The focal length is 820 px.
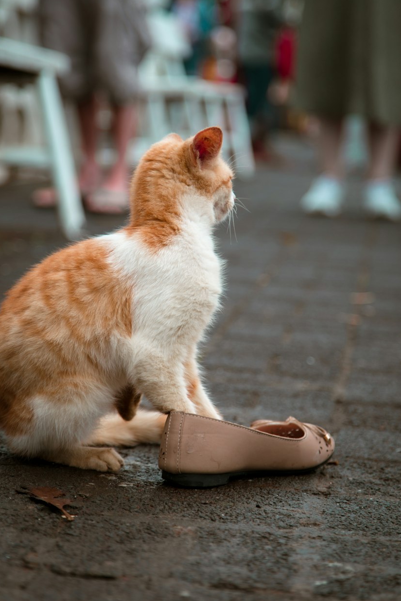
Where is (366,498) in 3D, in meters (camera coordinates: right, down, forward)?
(0.40, 0.48, 1.97)

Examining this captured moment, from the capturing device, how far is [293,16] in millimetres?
23957

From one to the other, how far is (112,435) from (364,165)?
11.5 meters

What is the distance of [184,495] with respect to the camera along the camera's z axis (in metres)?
1.92

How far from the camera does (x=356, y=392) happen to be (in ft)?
9.23

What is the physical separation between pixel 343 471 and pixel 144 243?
0.80 metres

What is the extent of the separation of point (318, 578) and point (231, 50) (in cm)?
1621

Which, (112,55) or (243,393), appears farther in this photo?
(112,55)

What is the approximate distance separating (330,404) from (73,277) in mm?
1100

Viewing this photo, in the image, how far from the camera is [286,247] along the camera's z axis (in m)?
5.58

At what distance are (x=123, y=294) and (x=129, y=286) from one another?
24 mm

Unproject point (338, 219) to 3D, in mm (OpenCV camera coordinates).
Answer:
(1165, -687, 6913)

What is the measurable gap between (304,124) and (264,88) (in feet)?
35.3

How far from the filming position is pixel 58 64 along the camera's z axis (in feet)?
16.4

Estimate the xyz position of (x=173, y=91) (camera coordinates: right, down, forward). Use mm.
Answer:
(-287, -2206, 8603)

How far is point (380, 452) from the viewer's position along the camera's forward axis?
7.50 feet

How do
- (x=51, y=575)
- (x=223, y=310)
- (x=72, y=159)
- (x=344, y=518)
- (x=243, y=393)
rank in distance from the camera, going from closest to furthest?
1. (x=51, y=575)
2. (x=344, y=518)
3. (x=243, y=393)
4. (x=223, y=310)
5. (x=72, y=159)

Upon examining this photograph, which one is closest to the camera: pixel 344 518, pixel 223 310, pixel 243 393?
pixel 344 518

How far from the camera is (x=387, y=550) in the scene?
170 cm

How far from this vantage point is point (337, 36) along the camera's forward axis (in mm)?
6355

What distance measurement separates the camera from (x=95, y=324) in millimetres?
1918

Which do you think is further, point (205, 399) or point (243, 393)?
point (243, 393)

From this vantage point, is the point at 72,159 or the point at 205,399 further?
the point at 72,159
